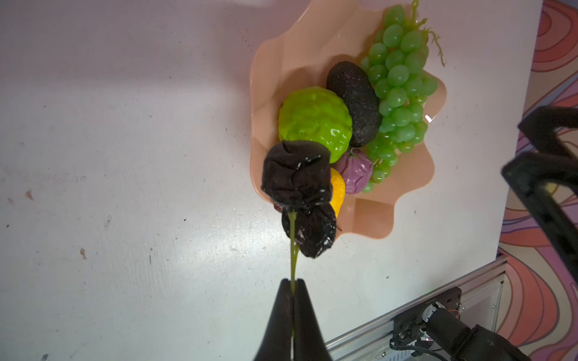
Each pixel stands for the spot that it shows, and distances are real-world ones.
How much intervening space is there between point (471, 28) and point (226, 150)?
1.461 ft

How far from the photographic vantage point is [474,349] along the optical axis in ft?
1.076

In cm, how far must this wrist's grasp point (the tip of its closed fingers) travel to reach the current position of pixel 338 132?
13.8

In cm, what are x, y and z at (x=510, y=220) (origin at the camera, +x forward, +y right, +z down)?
(52.8, 57.9, 10.5)

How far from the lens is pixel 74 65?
0.562 ft

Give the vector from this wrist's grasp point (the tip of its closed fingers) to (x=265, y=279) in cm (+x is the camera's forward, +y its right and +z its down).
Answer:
(18.4, -3.3, 8.0)

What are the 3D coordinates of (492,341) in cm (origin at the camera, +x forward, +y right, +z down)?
(32.4, 32.5, 24.7)

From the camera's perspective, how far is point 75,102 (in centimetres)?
17.6

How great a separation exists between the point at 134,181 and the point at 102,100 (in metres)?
0.073

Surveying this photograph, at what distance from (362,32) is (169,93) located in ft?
0.704

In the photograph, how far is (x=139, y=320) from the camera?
226mm

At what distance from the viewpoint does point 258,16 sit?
21.7cm

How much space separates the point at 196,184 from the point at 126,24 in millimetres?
148

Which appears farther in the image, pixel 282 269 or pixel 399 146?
pixel 282 269

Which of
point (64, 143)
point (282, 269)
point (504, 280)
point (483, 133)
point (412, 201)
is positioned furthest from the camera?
point (504, 280)

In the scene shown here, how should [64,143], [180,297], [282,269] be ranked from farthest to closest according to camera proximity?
1. [282,269]
2. [180,297]
3. [64,143]

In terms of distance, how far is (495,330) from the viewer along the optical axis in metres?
0.595

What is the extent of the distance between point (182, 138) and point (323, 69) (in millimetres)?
174

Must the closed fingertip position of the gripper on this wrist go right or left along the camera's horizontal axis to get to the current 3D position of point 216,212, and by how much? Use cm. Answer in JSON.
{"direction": "left", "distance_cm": 8.5}

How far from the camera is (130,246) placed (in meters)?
0.211

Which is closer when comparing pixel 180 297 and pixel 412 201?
pixel 180 297

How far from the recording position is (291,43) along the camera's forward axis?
192mm

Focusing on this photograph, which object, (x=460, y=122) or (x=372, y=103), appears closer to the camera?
(x=372, y=103)

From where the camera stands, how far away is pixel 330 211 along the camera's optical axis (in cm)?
10.2

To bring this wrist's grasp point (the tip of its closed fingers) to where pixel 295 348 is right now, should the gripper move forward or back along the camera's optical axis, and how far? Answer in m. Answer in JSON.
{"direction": "back", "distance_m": 0.035}

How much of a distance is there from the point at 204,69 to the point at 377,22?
7.48 inches

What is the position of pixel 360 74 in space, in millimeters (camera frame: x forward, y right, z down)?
(216, 75, -103)
